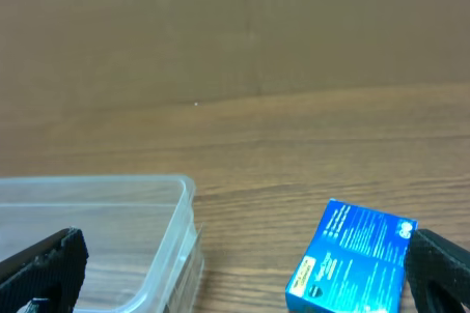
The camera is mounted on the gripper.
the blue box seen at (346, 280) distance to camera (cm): 26.6
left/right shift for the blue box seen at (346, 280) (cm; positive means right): 8.3
